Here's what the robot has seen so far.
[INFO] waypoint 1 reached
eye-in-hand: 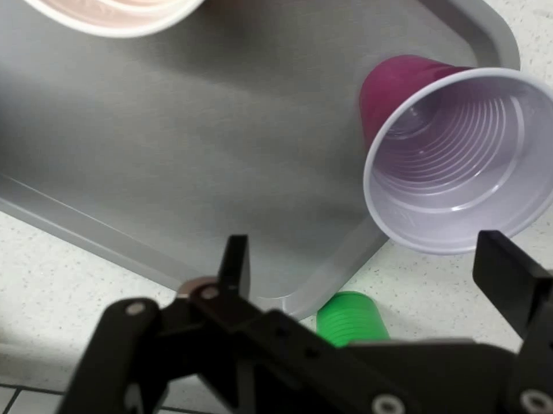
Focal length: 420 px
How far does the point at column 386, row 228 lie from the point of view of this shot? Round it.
0.20 meters

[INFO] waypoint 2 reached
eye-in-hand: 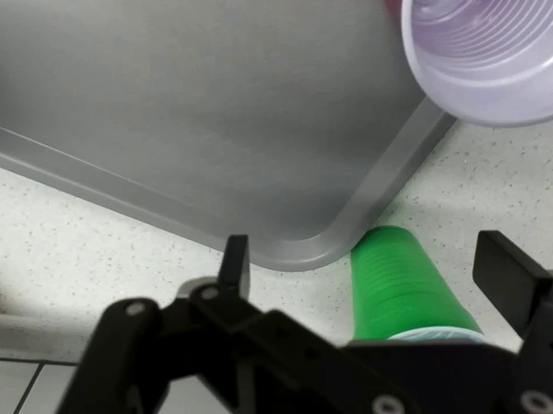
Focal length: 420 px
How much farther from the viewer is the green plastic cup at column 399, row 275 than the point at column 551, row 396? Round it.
0.21 meters

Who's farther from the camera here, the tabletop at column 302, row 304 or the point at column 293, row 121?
the tabletop at column 302, row 304

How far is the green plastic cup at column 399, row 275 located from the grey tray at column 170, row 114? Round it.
0.19 meters

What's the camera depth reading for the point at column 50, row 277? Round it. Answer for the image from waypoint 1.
0.38 meters

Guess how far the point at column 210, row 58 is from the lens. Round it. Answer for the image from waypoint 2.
0.26 meters

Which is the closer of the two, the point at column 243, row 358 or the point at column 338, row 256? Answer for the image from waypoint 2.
the point at column 243, row 358

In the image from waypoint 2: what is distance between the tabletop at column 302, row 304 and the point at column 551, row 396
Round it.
0.32 meters

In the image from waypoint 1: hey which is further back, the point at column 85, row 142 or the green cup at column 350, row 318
the green cup at column 350, row 318

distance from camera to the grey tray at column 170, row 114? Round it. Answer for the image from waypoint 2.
0.28 meters

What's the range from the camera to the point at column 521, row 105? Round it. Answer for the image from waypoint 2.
0.17 meters

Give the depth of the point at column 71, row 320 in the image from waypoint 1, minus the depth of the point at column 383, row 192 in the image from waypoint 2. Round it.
0.10 meters

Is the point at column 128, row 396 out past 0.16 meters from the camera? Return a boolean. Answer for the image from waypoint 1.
false

